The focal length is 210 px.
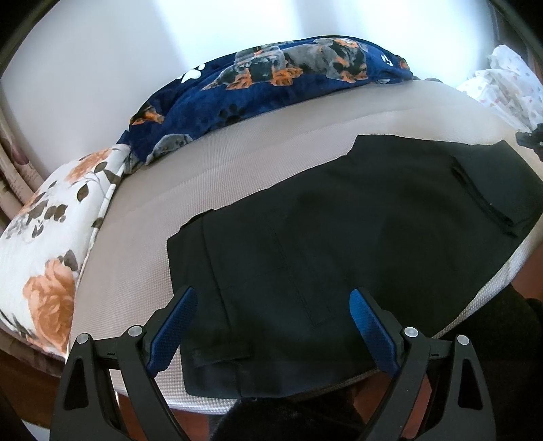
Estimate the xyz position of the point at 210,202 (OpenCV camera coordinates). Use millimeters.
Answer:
(-87, -37, 283)

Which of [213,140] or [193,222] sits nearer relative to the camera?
[193,222]

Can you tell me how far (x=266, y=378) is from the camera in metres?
0.119

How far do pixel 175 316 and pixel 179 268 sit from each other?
0.368ft

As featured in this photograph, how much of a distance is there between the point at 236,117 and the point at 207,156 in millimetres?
141

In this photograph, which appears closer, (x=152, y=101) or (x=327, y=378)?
(x=327, y=378)

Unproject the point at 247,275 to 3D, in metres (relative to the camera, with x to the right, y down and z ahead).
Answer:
(-0.021, 0.038, 0.171)

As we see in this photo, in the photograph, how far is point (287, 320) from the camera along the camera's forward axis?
14.5cm

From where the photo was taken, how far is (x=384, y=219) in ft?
0.569

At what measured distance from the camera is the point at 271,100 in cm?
41.9

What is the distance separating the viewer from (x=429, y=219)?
160mm

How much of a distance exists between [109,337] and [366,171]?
0.387 meters

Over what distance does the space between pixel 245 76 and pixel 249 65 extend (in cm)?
4.0

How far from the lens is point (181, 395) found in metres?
0.133

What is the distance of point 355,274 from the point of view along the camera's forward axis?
6.03 inches

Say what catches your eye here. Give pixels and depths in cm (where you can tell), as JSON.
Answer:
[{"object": "navy dog-print blanket", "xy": [272, 88], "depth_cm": 40.1}, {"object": "beige bed", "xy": [272, 146], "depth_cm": 33.2}, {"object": "white dotted cloth", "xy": [509, 88]}, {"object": "floral pillow", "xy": [44, 237]}]

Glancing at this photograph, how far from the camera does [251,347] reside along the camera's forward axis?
135 mm
